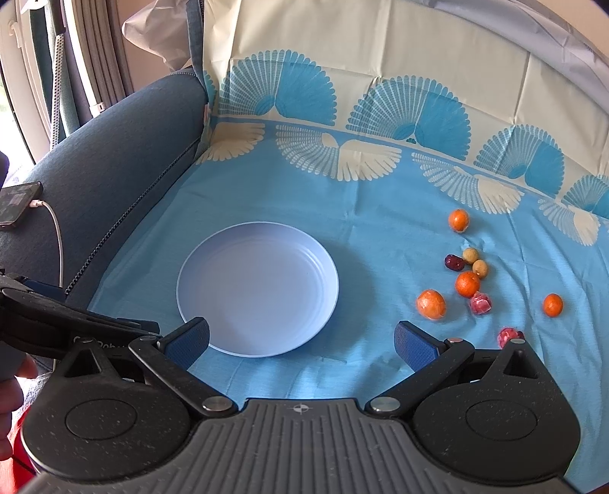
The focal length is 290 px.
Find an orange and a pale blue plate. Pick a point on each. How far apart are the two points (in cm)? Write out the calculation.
Orange: pixel (468, 282), depth ≈ 33.9 cm
Pale blue plate: pixel (263, 284), depth ≈ 35.3 cm
Gap in the image plane ≈ 27.4 cm
Depth gap = 35.3 - 33.9 = 1.4 cm
Straight-line distance = sqrt(gap in the image plane^2 + depth gap^2) = sqrt(27.4^2 + 1.4^2) = 27.4 cm
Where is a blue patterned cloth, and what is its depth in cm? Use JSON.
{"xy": [388, 237], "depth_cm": 41.8}
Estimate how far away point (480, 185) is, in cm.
51.0
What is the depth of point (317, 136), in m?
0.577
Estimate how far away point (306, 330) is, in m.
0.306
